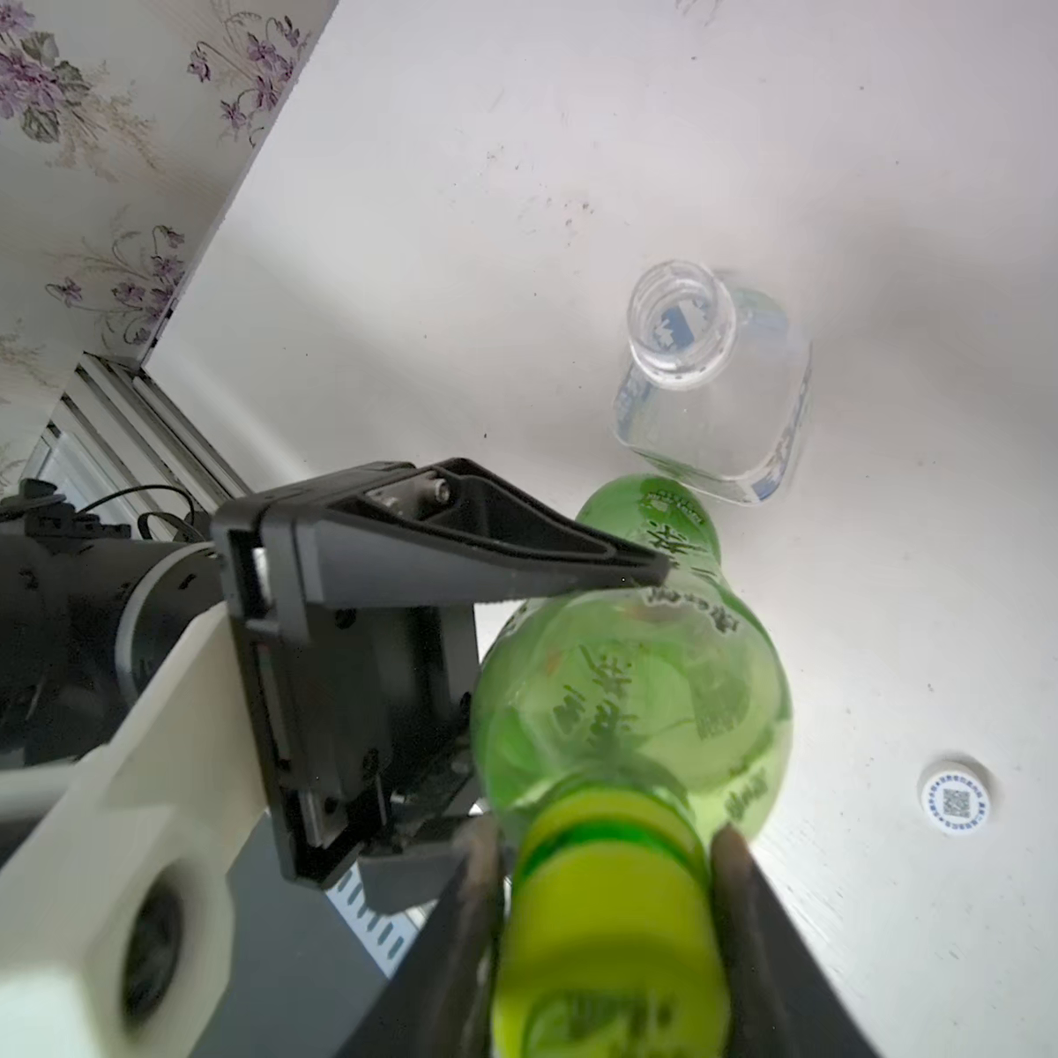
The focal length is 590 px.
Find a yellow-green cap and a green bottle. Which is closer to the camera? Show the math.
Yellow-green cap: pixel (609, 975), depth ~ 6.9 cm
Green bottle: pixel (632, 689), depth ~ 11.4 cm
Depths: 6.9 < 11.4
Closer: yellow-green cap
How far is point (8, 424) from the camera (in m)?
0.537
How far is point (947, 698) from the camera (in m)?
0.299
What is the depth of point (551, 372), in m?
0.387
